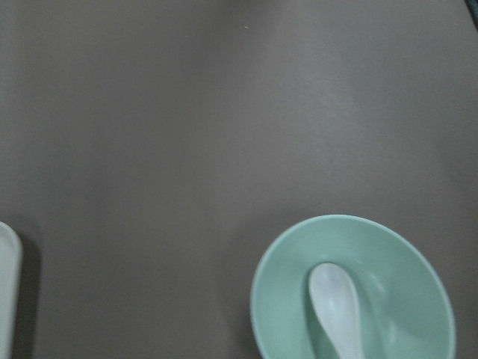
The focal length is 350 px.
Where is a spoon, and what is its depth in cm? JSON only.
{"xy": [332, 292], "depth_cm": 28.5}
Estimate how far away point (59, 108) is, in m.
0.375
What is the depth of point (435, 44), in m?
0.402
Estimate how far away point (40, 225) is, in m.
0.322
